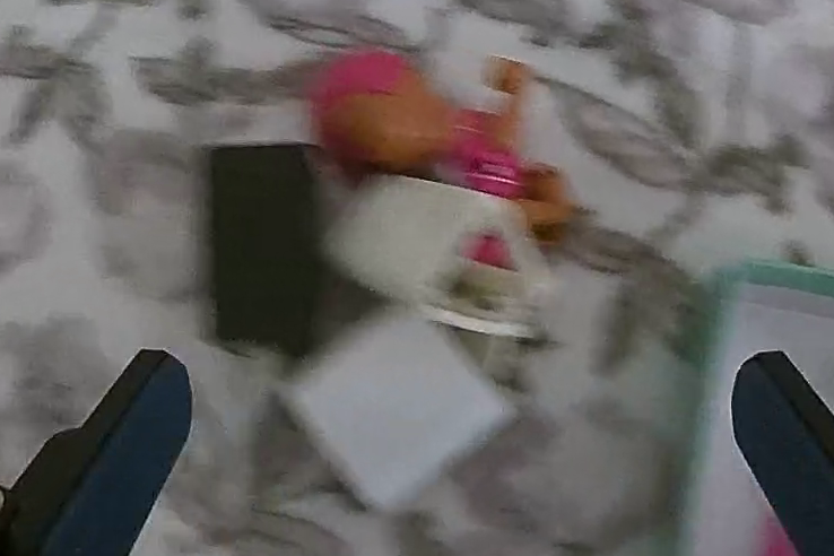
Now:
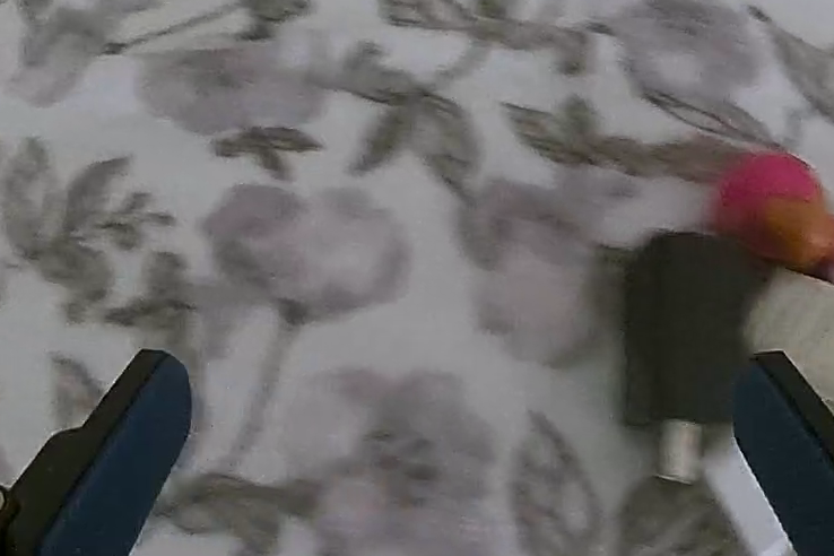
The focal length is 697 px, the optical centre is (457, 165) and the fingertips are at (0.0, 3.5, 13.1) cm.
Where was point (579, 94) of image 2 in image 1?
[202, 35]
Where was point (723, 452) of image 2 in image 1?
[306, 373]
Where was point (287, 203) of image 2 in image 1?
out of view
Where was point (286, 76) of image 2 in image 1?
out of view
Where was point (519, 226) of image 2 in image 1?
[140, 171]
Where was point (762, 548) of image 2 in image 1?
[370, 482]
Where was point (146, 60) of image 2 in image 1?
out of view
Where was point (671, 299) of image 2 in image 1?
[226, 216]
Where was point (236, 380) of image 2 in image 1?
out of view
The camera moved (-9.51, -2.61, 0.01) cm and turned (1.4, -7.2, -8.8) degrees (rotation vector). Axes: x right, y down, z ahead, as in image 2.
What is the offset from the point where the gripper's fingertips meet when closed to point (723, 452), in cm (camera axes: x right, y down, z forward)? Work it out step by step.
In image 1: (306, 373)
Lens distortion: too large to triangulate
Depth by eye ≈ 16.6 cm
Right of the camera ≈ 7.1 cm
Down from the camera ≈ 7.7 cm
From the fingertips = (right, down, depth) − fingertips = (7.1, 7.7, 16.6) − (0.0, 3.5, 13.1) = (7.1, 4.2, 3.5) cm
Between the fingers? no
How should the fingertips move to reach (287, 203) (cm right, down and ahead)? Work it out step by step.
In image 1: out of view, so can't triangulate
Depth by eye ≈ 22.3 cm
Right of the camera ≈ -5.6 cm
Down from the camera ≈ 1.3 cm
From the fingertips = (right, down, depth) − fingertips = (-5.6, 1.3, 22.3) − (0.0, 3.5, 13.1) = (-5.6, -2.2, 9.2) cm
Between the fingers? no
